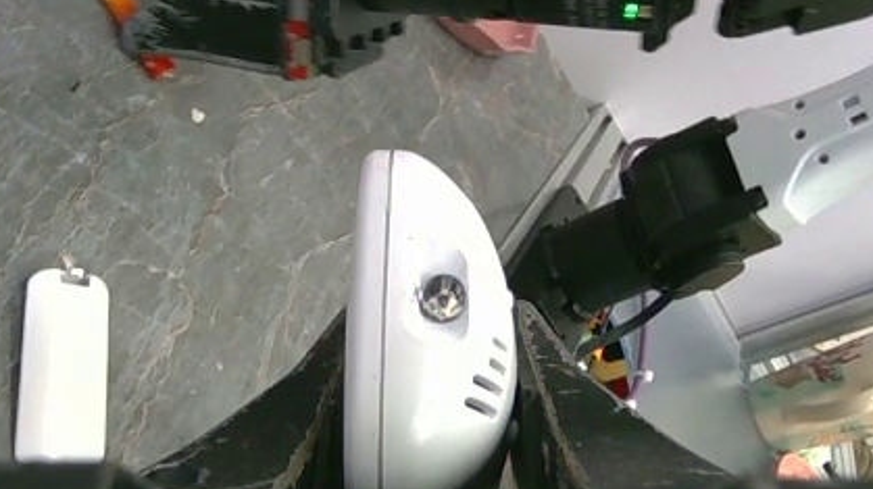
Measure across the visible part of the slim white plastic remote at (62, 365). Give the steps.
Physical size ≈ 2.5 cm
Edge pixels: (22, 364), (107, 367)
Apparent size = √((107 − 22)² + (367 − 364)²) = 85 px
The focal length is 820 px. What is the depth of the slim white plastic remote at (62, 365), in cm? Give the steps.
Distance from the camera = focal length × physical size ÷ apparent size = 820 × 2.5 ÷ 85 = 24.1 cm
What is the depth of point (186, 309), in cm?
30.0
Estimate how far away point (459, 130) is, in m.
0.537
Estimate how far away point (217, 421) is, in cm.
29.1
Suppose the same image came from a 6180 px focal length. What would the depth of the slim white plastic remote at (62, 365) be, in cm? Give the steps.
Distance from the camera = focal length × physical size ÷ apparent size = 6180 × 2.5 ÷ 85 = 181.8 cm
